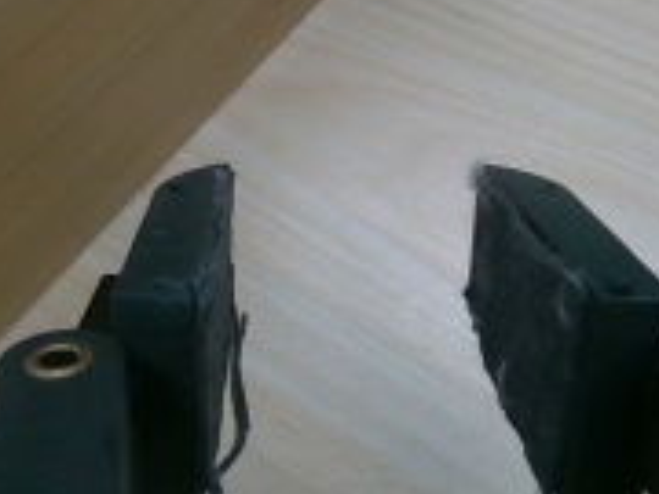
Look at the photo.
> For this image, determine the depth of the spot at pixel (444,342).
16.0 centimeters
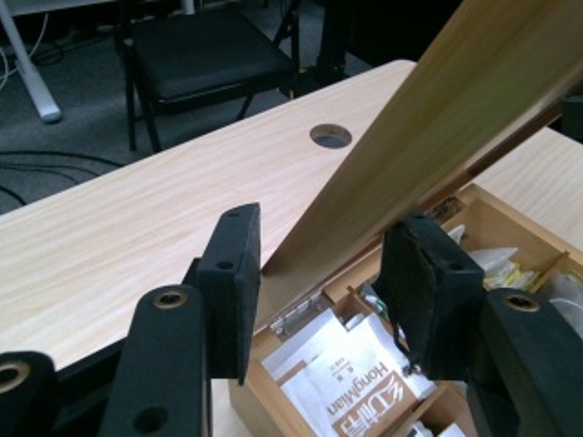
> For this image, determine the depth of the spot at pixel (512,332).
6.1 centimeters
